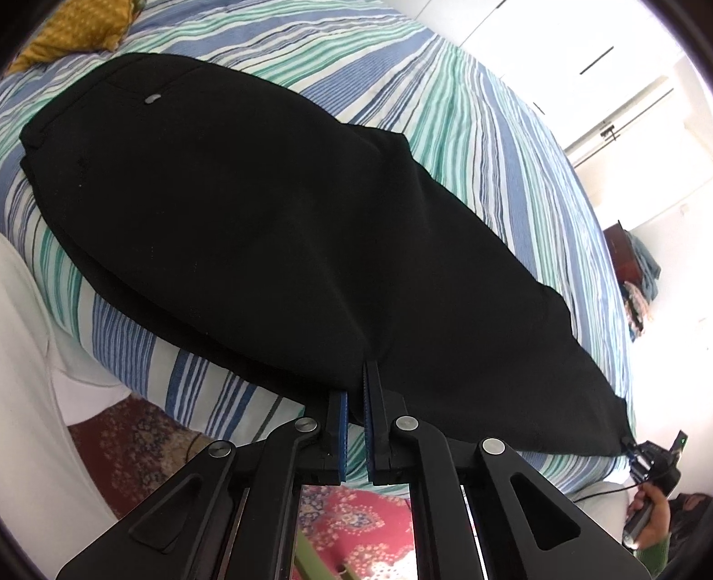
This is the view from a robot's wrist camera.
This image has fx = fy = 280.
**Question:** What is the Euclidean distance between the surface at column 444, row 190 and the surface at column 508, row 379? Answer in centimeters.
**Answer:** Approximately 17.8 centimeters

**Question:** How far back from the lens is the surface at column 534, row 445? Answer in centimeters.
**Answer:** Approximately 17.5 centimeters

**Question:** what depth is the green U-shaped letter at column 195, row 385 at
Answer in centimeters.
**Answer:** Not in the image

